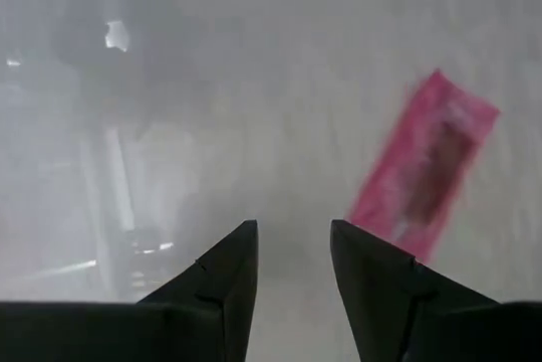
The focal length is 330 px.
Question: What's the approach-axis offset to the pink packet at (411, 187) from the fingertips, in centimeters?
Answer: Approximately 8.8 centimeters.

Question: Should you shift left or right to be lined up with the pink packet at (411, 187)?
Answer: Right.

